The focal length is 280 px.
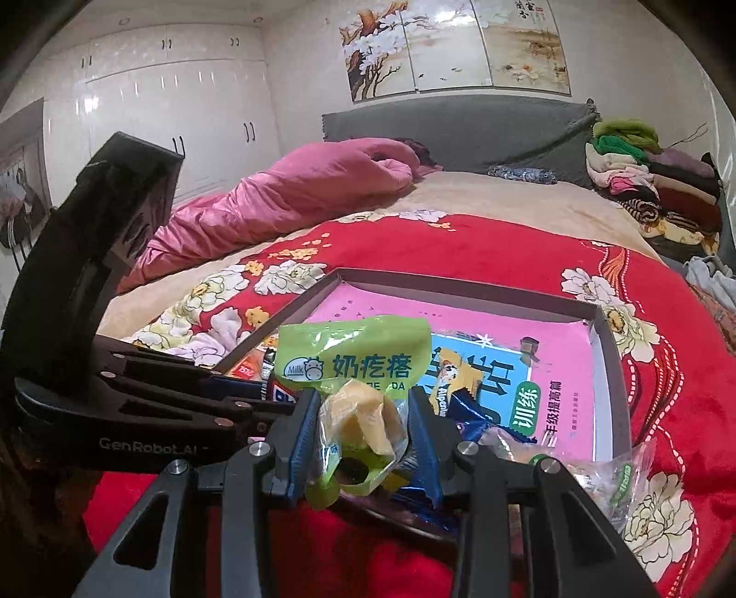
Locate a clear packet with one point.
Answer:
[612,469]

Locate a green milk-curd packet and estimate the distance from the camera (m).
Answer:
(357, 368), 0.129 m

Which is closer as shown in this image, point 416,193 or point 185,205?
point 185,205

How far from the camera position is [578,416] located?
0.487ft

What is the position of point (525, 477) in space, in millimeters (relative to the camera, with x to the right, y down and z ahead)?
(47, 45, 64)

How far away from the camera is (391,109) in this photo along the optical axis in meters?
1.724

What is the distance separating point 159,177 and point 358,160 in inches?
31.10

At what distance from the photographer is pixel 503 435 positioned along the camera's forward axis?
11.8 cm

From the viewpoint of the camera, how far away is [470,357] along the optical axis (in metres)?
0.222

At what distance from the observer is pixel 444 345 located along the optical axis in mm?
239

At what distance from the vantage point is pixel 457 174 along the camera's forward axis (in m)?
1.479

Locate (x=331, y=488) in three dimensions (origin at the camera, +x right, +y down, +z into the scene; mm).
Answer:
(-12, 62, 92)

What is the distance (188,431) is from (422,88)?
2470 millimetres

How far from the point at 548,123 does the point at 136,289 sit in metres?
2.286

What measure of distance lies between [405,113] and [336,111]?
731 mm

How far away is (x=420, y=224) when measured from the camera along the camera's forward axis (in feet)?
1.761

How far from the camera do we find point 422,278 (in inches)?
11.71

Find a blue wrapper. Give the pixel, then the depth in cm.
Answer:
(469, 414), 13.2 cm

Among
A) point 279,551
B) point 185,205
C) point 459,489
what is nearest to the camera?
point 459,489

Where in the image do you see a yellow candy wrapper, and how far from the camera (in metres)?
(449,377), 0.179 metres

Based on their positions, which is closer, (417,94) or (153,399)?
(153,399)
